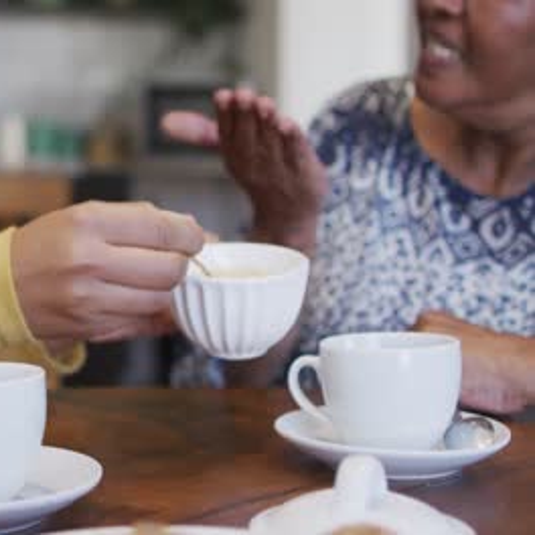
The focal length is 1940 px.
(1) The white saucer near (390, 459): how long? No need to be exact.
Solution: About 141 millimetres.
